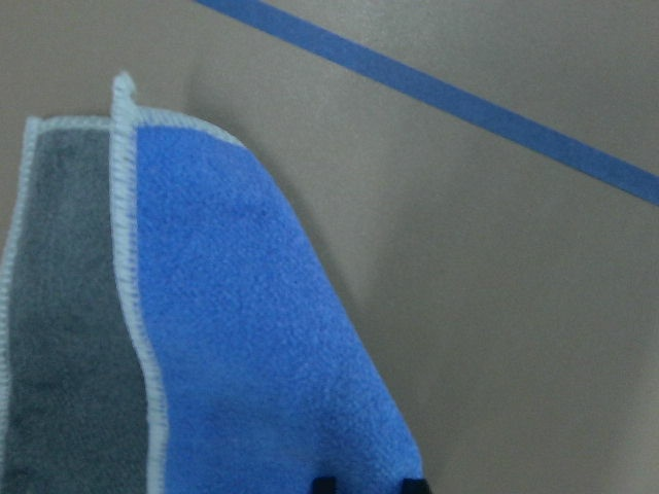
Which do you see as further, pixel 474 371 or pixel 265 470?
pixel 474 371

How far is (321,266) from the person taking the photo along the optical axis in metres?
0.170

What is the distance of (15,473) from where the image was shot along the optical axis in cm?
15.5

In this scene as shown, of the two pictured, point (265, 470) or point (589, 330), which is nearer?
point (265, 470)

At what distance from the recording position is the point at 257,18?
0.174m

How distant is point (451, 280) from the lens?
171mm

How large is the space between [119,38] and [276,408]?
0.140 metres

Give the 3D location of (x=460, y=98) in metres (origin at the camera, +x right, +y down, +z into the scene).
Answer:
(0.048, -0.054, 0.176)

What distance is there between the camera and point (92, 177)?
0.150 meters

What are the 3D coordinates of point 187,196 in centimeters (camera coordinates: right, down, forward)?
(-4.2, -1.5, 14.0)

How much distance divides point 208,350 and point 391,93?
0.110 meters

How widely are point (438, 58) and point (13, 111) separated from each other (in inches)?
6.05

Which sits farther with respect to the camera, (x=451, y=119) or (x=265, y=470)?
(x=451, y=119)

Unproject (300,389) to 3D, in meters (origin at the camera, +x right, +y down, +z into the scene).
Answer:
(-0.009, 0.043, 0.142)

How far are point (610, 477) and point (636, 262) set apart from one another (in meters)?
0.078

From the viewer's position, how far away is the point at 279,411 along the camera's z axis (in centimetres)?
14.4

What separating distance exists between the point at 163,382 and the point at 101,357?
0.024 metres

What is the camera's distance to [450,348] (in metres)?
0.170

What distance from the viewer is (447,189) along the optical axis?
0.569ft

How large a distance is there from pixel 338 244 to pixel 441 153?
1.98 inches

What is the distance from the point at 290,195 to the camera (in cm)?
17.1
